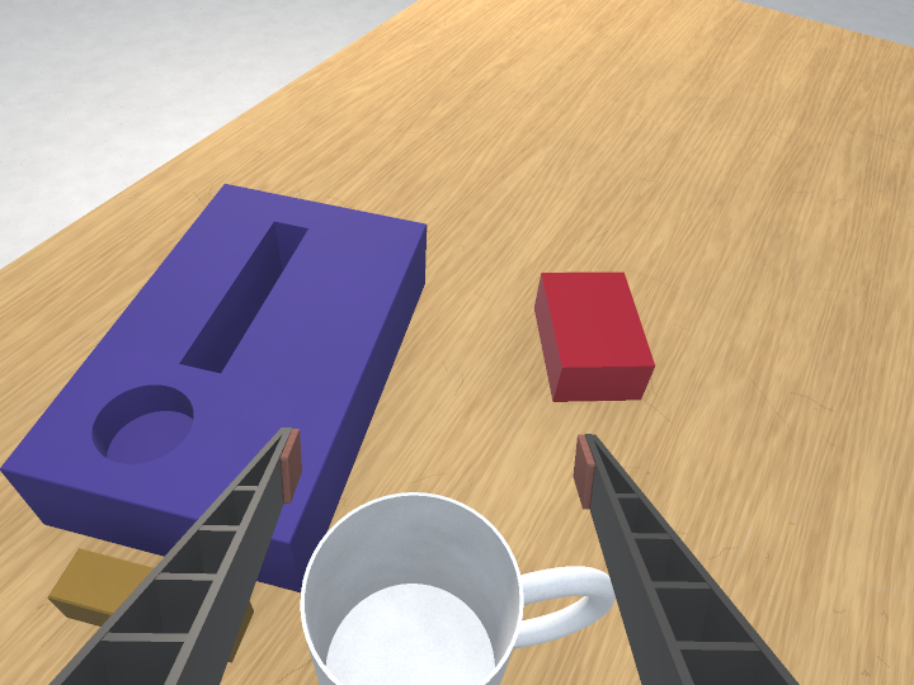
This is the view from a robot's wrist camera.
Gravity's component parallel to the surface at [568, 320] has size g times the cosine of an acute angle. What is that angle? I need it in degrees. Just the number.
90

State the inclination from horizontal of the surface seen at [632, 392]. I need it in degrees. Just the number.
90

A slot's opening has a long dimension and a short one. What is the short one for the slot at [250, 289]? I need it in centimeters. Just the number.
2

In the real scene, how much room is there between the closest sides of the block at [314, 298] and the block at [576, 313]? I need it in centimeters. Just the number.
7

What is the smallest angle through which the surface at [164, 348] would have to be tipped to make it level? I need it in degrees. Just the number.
0

